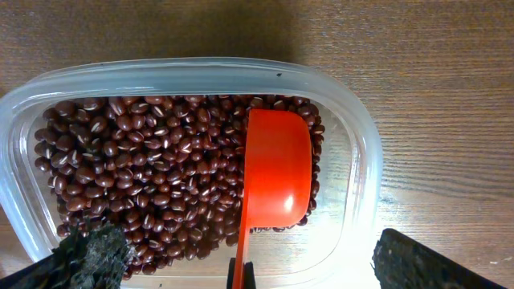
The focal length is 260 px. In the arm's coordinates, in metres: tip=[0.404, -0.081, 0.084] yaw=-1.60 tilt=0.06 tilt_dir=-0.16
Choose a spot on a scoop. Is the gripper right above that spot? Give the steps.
Scoop: pixel (277, 153)
Going straight down, the gripper lands at: (254, 211)
Offset right in the image: about 0.009 m
Offset up in the image: about 0.023 m
Image right, in the arm's axes = (cos(yaw), sin(yaw)) = (cos(-1.60), sin(-1.60)) = (-0.029, -1.000)
Image up, in the arm's axes = (-sin(yaw), cos(yaw)) = (1.000, -0.029)
Move = offset right * image right + offset up * image up = 0.009 * (-0.029, -1.000) + 0.023 * (1.000, -0.029) = (0.023, -0.010) m
Target = tip + move = (0.404, -0.081) + (0.023, -0.010) = (0.427, -0.091) m
Distance to move = sqrt(0.023^2 + (-0.010)^2) = 0.025 m
Lined up (within 0.02 m)? 0.025 >= 0.02, so no
